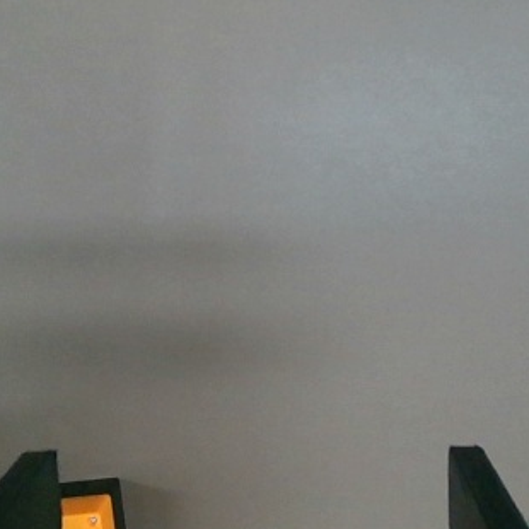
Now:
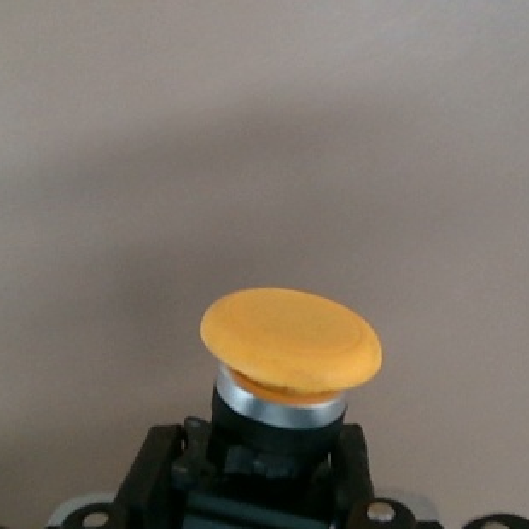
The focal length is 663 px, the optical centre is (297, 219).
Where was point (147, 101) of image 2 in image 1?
[210, 118]
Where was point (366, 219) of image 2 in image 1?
[332, 234]
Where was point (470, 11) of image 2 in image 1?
[430, 118]
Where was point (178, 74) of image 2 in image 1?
[236, 106]
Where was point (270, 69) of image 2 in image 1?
[297, 120]
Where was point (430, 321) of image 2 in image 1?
[358, 316]
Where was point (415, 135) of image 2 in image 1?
[378, 187]
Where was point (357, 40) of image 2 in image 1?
[356, 117]
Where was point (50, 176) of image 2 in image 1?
[126, 150]
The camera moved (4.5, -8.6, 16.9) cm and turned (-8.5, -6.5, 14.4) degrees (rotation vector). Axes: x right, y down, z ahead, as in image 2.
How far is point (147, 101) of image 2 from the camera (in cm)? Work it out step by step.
In image 1: (210, 118)
Lens distortion: small
Corrected for the turn = (210, 118) rotated by (8.5, 6.5, -14.4) degrees = (248, 33)
Parallax in x = 248 - 147 = 101 px
Pixels from centre = 248 - 297 = -49 px
Depth = (focal length * move right - pixels from centre * move ahead) / parallax = (663 * 4.5 - (-49) * 16.9) / 101 = (2983.5 - (-828.1)) / 101 = 3811.6 / 101 = 37.7 cm
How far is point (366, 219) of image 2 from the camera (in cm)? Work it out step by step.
In image 1: (332, 234)
Lens distortion: small
Corrected for the turn = (332, 234) rotated by (8.5, 6.5, -14.4) degrees = (398, 117)
Parallax in y = 117 - 219 = -102 px
Pixels from centre = 117 - 219 = -102 px
Depth = (focal length * move down - pixels from centre * move ahead) / parallax = (663 * (-8.6) - (-102) * 16.9) / (-102) = (-5701.8 - (-1723.8)) / (-102) = -3978 / (-102) = 39.0 cm
